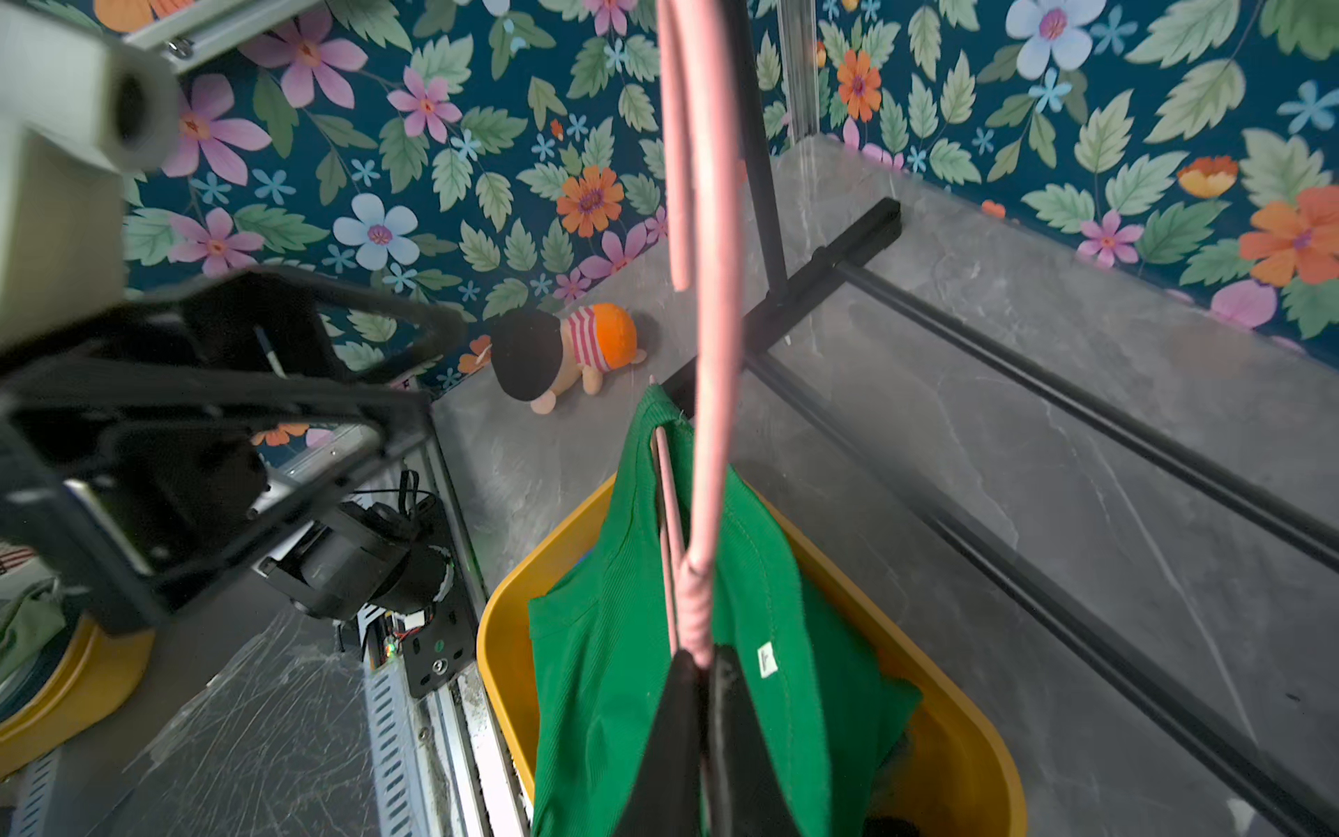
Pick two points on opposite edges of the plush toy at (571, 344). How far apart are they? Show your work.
Real size ≈ 17.2 cm
Edges: (497, 375), (632, 320)
Size in pixels = √((632 − 497)² + (375 − 320)²) = 146 px
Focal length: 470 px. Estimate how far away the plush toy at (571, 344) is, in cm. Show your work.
Depth = focal length × real size / size in pixels = 470 × 17.2 / 146 = 55.4 cm
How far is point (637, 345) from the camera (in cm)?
62.9
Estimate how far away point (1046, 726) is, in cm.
32.4
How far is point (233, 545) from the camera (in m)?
0.137
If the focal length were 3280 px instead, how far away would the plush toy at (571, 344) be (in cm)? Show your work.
Depth = focal length × real size / size in pixels = 3280 × 17.2 / 146 = 386.4 cm
